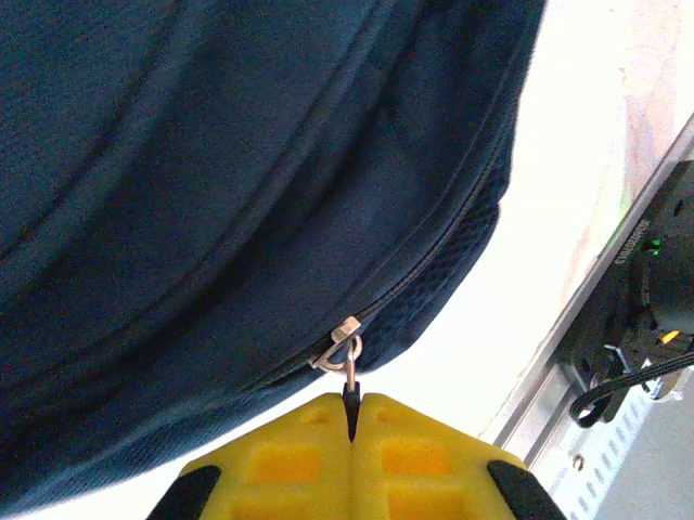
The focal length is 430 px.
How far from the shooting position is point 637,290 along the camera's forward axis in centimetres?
26.9

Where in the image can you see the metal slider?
[343, 342]

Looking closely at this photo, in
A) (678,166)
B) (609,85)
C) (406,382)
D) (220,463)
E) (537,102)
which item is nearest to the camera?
(220,463)

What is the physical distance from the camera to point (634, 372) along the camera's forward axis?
26.0 cm

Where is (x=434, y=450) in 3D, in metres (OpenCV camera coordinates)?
(0.014, 0.032, 0.070)

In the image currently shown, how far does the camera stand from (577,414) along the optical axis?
0.825 feet

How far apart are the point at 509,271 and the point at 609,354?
4.19 inches

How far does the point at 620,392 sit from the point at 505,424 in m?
0.098

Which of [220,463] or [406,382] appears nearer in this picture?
[220,463]

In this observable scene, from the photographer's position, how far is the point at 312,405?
0.085 m

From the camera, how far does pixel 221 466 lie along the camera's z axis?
64mm

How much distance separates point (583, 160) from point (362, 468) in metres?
0.255

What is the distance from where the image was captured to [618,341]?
270mm

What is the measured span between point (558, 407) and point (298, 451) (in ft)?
0.785

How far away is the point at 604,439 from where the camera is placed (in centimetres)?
28.4

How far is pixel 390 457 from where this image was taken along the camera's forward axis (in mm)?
71

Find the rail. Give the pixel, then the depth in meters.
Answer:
(528, 407), 0.243 meters

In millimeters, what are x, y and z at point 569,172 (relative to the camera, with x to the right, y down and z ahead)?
(131, -50, 249)

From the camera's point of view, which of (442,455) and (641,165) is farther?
(641,165)
